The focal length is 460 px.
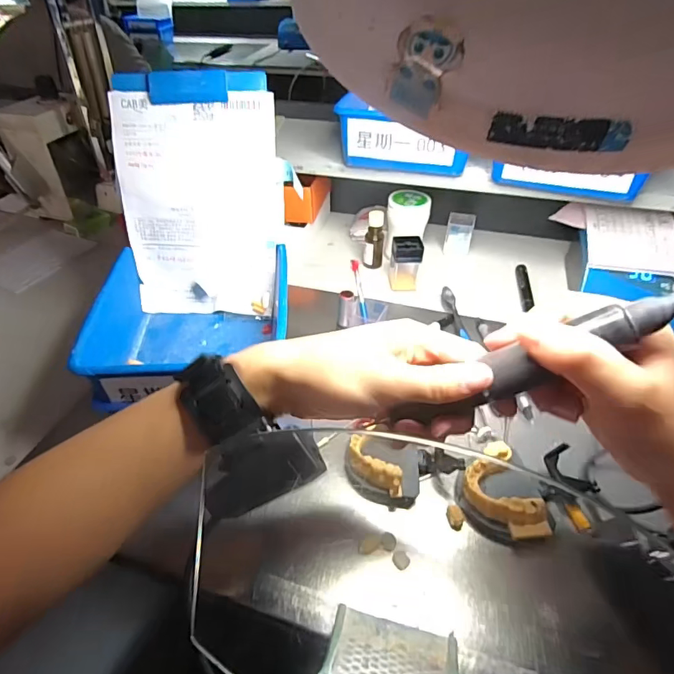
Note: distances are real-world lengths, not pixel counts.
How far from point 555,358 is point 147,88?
40.1cm

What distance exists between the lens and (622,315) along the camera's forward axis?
0.767 feet

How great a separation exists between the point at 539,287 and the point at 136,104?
494 mm

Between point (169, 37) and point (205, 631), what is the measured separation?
7.855 feet

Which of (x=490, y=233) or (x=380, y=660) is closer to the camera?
(x=380, y=660)

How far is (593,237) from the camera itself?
0.528 metres

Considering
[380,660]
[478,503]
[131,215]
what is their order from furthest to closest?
1. [131,215]
2. [478,503]
3. [380,660]

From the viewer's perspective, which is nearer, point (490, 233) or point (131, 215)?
point (131, 215)

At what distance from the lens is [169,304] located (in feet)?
1.539

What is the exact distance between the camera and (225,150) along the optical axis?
16.88 inches

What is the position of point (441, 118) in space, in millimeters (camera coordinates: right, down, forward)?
(36, -76, 163)

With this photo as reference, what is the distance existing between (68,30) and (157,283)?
0.365 metres

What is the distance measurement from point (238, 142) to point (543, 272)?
416mm

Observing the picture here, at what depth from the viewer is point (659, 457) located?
0.236 meters

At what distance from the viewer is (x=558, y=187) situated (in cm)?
48.6

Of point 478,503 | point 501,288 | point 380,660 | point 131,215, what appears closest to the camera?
point 380,660

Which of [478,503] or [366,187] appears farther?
[366,187]

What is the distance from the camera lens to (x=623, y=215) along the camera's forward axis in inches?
21.50

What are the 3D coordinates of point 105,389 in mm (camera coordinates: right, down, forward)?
(-182, 41, 344)

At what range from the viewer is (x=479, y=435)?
1.353 ft

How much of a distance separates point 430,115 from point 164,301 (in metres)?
0.373

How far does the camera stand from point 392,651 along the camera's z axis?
0.279 m

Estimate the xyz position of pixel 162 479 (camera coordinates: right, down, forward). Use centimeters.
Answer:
(-9.9, 8.1, 25.2)
